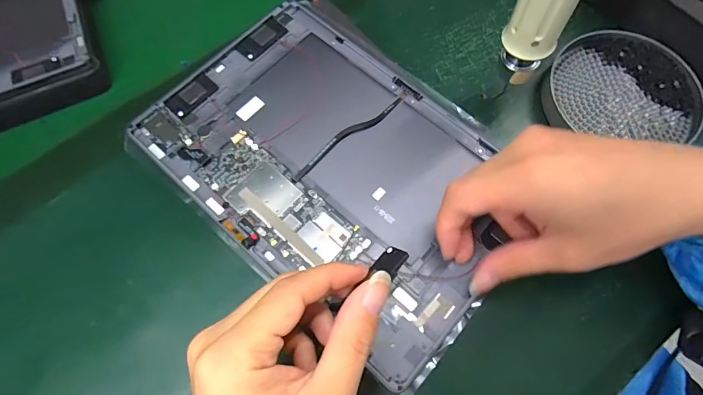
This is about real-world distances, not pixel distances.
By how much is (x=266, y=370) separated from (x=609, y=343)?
22.6 centimetres

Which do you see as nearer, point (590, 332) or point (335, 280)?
point (335, 280)

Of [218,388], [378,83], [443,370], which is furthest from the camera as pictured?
[378,83]

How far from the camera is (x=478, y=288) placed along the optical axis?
22.3 cm

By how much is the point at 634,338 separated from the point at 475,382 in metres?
0.108

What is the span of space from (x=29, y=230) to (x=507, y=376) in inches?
13.73

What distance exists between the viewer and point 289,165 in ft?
0.897

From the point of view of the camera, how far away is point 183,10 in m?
0.412

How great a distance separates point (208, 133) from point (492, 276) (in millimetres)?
213

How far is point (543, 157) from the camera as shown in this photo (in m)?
0.179

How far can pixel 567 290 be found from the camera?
259 millimetres

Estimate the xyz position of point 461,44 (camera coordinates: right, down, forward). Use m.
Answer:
(0.096, -0.133, 0.336)

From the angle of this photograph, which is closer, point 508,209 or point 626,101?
point 508,209

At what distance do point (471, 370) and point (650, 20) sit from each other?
0.311 m

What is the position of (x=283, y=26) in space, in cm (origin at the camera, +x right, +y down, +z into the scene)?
(-5.4, -13.7, 31.3)

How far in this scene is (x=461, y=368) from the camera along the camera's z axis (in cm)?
25.1

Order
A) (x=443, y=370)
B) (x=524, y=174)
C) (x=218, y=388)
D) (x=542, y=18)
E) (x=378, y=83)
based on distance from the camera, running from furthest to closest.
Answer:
1. (x=378, y=83)
2. (x=443, y=370)
3. (x=542, y=18)
4. (x=524, y=174)
5. (x=218, y=388)

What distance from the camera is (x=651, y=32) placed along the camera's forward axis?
0.314 m

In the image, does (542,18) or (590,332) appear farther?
(590,332)

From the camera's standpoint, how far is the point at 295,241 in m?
0.252

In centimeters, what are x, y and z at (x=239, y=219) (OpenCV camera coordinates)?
(-7.4, 1.5, 25.8)

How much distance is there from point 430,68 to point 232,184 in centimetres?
18.9

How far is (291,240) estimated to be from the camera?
9.93 inches
